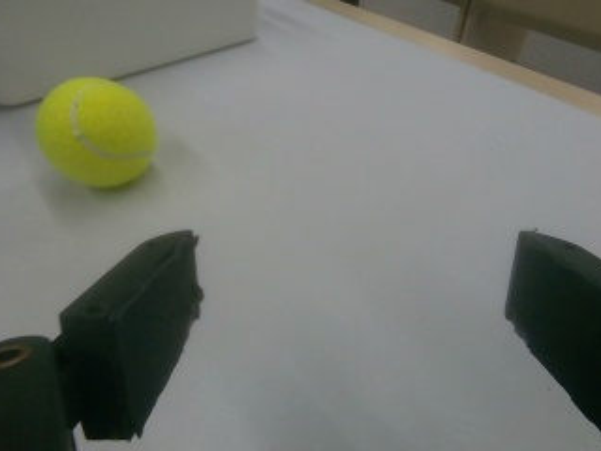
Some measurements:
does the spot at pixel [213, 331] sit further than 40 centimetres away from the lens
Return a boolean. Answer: false
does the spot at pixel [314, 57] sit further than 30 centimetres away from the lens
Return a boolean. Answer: true
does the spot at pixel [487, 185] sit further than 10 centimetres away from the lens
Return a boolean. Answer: true
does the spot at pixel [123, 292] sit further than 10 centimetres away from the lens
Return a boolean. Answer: false
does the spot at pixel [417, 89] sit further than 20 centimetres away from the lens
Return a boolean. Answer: true
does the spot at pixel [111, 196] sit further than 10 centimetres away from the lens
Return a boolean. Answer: true
